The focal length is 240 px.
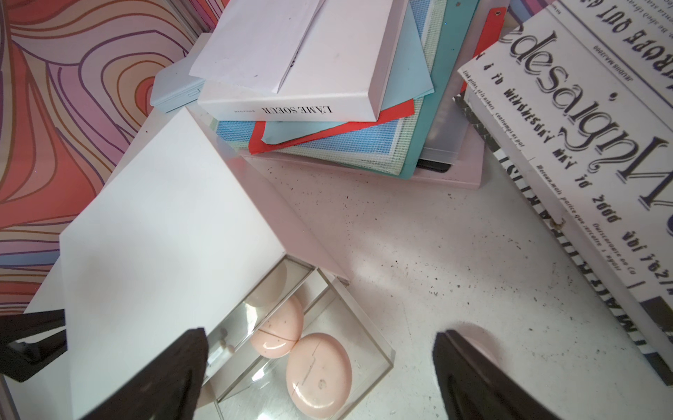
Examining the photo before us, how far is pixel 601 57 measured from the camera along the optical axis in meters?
0.178

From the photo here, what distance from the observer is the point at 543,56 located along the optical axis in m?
0.190

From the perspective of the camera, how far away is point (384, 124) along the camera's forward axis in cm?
26.3

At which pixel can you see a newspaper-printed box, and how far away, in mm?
(583, 145), 175 mm

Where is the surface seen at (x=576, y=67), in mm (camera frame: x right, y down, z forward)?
(176, -97, 182)

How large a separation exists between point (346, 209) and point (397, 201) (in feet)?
0.194

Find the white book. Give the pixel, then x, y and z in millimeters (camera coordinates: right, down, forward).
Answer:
[294, 109], at (-51, -114, 283)

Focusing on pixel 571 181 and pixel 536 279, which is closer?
pixel 571 181

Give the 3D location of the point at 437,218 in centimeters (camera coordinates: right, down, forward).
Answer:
(10.4, 0.9, 25.2)

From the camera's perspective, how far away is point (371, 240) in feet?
0.863

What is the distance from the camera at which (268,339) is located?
18.4 cm

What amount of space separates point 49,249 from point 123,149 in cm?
22.3

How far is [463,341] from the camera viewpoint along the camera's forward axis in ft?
0.280

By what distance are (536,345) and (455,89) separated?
0.232m

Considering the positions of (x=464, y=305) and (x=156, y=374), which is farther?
(x=464, y=305)

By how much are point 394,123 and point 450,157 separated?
0.219ft

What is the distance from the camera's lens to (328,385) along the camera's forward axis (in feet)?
0.547

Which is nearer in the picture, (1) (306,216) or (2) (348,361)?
(2) (348,361)

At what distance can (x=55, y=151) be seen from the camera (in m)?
0.407
